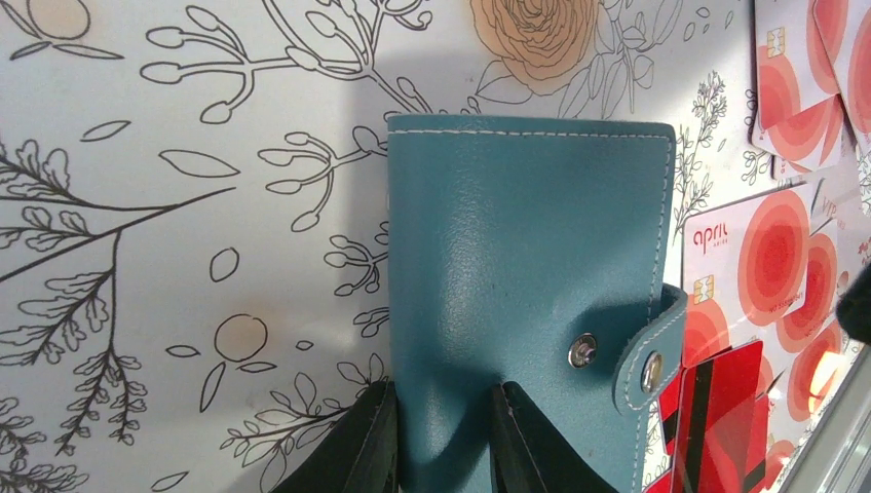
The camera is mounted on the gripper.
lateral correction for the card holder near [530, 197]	Right: 16 millimetres
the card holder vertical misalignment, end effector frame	Up: 44 millimetres
